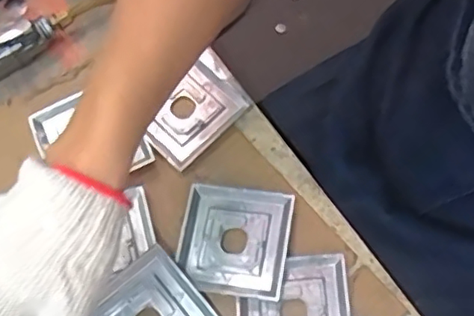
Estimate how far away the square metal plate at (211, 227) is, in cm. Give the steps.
Opposite edges: (180, 233), (287, 249)
Physical size ≈ 9.0 cm
Size in pixels = √((287 - 180)² + (249 - 233)²) = 108 px
Focal length ≈ 570 px
Distance from the camera = focal length × physical size / size in pixels = 570 × 9.0 / 108 = 47.5 cm
